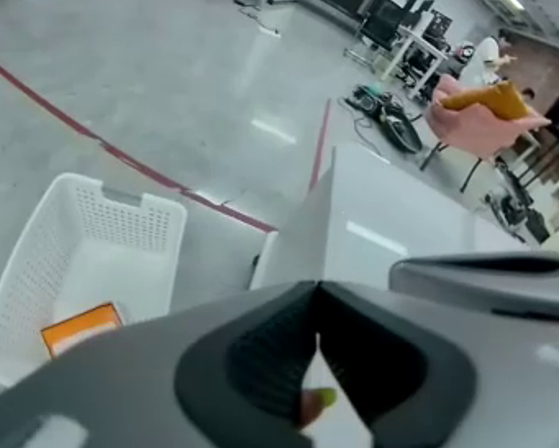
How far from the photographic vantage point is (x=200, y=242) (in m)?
0.662

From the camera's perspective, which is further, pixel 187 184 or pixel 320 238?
pixel 187 184

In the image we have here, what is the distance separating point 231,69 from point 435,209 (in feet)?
4.223

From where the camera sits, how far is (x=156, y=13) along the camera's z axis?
121.9 centimetres

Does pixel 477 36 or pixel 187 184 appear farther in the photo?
pixel 477 36

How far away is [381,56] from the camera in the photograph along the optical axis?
2988 millimetres

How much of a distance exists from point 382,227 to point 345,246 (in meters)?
0.080

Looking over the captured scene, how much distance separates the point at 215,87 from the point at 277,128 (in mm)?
368

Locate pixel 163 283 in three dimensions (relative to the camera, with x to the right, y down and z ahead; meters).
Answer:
(-0.260, 0.140, 0.555)

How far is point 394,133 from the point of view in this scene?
1.461 meters

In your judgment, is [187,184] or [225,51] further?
[225,51]

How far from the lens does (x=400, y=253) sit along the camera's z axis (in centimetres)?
29.5

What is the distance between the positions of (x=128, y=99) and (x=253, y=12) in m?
2.308

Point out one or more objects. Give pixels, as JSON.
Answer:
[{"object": "basket", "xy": [84, 250]}, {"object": "orange box", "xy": [79, 329]}]

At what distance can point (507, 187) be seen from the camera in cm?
249.3

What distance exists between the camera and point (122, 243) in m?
0.539

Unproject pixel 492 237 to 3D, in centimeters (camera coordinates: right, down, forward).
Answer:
(46.5, 5.6, 44.2)

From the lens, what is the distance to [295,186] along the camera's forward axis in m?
0.916
